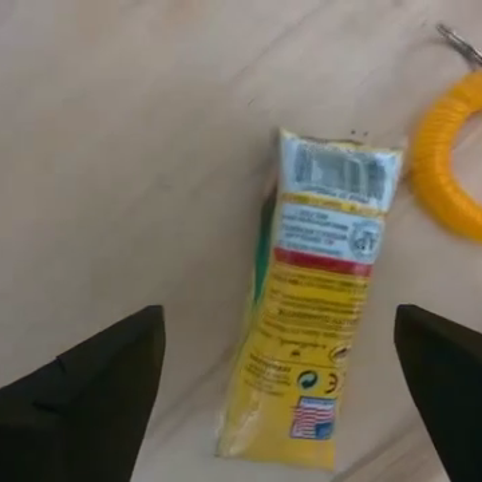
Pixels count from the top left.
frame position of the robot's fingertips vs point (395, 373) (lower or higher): higher
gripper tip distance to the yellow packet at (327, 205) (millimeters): 31
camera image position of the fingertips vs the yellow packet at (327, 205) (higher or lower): lower
